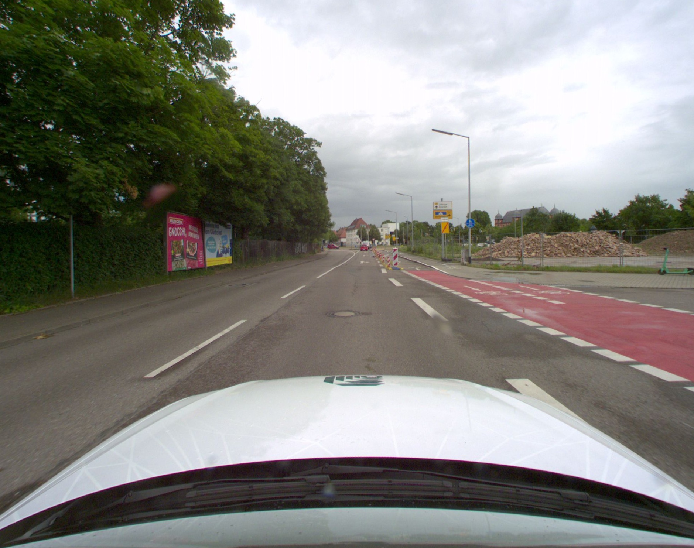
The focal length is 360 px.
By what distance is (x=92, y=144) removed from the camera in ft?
25.3

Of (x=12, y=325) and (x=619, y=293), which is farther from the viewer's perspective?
(x=619, y=293)

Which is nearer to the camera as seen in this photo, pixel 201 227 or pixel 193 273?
pixel 193 273

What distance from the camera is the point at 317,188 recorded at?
149 ft

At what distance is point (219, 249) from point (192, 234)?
3168mm

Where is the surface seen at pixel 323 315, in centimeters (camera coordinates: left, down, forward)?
(49, 82, 750)

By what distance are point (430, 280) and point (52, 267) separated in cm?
1222

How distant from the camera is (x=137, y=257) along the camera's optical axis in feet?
44.6

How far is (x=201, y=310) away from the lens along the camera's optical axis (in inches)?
339

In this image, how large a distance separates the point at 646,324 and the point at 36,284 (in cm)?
1353

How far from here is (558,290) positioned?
35.7ft

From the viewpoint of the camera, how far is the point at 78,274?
10820 millimetres

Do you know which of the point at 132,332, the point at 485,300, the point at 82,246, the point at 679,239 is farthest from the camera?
the point at 679,239

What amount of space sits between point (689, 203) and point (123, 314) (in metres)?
24.3

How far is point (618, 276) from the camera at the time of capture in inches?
583

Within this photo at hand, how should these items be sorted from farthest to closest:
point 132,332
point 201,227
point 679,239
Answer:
point 679,239
point 201,227
point 132,332

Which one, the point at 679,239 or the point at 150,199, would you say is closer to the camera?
the point at 150,199

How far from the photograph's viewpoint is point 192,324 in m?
6.96

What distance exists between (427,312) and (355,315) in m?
1.53

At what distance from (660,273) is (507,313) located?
12815 mm

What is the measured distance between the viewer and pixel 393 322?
6918 mm

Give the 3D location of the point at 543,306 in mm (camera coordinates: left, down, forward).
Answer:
(-4425, 695, 8191)

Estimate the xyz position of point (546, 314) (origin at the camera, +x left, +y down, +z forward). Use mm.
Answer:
(-3958, 783, 7237)
